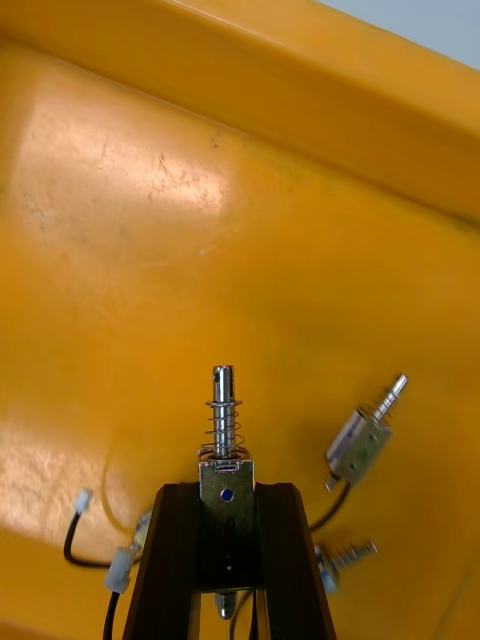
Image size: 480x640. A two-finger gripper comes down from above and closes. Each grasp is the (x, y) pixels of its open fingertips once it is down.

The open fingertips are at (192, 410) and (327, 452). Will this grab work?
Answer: No

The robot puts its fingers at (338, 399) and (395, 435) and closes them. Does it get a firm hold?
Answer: Yes

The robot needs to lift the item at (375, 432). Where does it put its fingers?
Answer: [[336, 396], [394, 448]]

